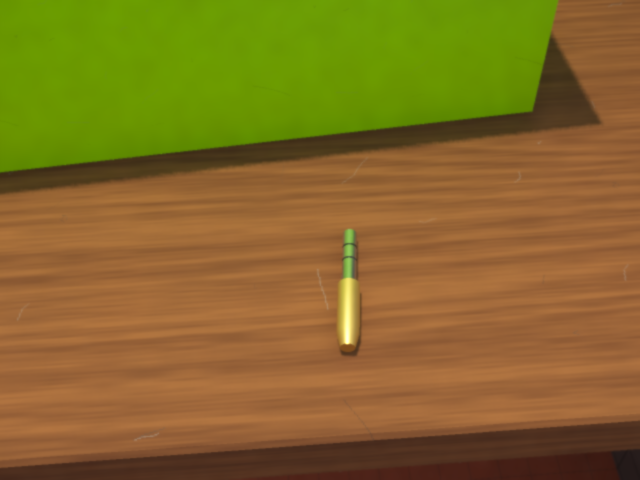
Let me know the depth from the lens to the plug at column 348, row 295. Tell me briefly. The plug at column 348, row 295 sits about 36.4cm away.
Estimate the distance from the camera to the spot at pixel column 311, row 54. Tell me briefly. 40.1cm from the camera.
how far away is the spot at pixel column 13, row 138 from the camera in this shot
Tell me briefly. It's about 40.9cm away.
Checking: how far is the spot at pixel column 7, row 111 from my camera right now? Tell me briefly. Estimated at 39.7cm.
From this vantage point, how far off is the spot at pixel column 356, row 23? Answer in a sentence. The camera is 39.2cm from the spot at pixel column 356, row 23.
